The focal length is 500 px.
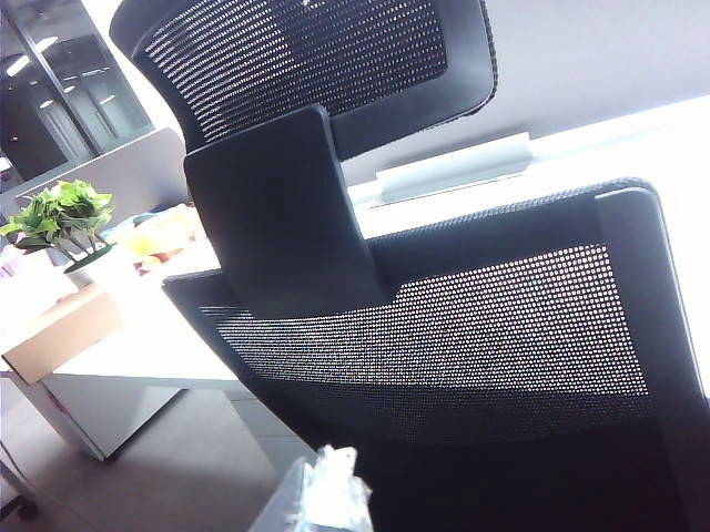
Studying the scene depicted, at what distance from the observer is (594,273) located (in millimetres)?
314

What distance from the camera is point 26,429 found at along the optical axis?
101.53 inches

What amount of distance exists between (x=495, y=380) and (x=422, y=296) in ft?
0.360

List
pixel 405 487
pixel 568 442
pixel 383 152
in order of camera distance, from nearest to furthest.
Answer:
pixel 568 442 → pixel 405 487 → pixel 383 152

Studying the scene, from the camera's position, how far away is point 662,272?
0.974 feet

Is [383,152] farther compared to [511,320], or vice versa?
[383,152]

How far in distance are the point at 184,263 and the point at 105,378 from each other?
0.504 meters

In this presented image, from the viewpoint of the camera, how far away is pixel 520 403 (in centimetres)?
43.2

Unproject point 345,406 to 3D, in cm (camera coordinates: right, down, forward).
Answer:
(-1.7, 15.3, 54.4)

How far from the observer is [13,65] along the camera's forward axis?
133.94 inches

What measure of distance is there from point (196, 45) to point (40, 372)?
0.963 metres

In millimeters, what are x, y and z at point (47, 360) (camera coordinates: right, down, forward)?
(-661, 203, 1067)

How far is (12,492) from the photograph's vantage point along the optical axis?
2072 millimetres

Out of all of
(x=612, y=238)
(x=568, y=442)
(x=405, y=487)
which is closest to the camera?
(x=612, y=238)

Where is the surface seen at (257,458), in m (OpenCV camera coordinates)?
(-0.349, 0.656, 1.711)

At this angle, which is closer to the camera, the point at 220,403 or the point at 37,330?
the point at 37,330

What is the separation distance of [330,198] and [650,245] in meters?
0.190

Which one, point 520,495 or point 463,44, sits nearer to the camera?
point 463,44

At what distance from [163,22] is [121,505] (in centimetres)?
185.8

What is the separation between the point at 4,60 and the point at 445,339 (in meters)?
4.155

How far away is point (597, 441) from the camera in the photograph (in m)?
0.433

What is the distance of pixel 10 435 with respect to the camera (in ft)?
8.490

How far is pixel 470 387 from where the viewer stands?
0.436 m
